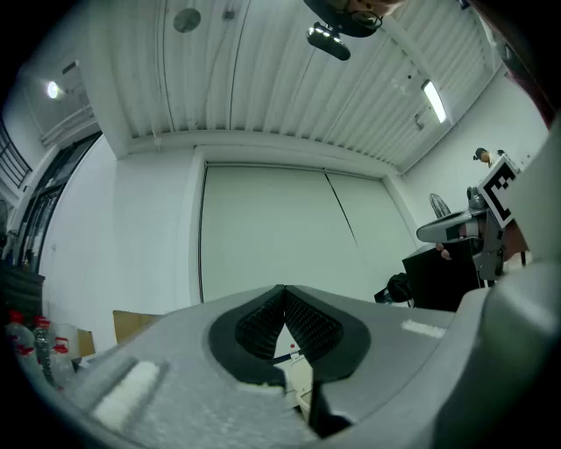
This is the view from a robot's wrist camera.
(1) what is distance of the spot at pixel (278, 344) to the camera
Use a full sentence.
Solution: The range from the camera to the spot at pixel (278, 344) is 0.87 meters.
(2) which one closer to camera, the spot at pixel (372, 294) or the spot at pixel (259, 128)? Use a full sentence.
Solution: Of the spot at pixel (372, 294) and the spot at pixel (259, 128), the camera is closer to the spot at pixel (372, 294).
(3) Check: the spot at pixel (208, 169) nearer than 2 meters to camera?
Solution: yes
